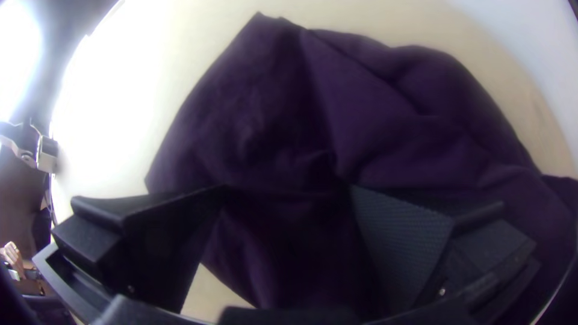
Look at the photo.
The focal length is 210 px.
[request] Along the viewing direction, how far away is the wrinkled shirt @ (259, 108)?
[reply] 12.5 cm from the camera.
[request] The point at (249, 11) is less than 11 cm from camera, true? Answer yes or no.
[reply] No.
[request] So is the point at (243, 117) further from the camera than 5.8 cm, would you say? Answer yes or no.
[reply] Yes.
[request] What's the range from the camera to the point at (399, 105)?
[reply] I'd estimate 10.9 cm.
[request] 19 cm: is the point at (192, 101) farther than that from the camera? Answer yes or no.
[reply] No.
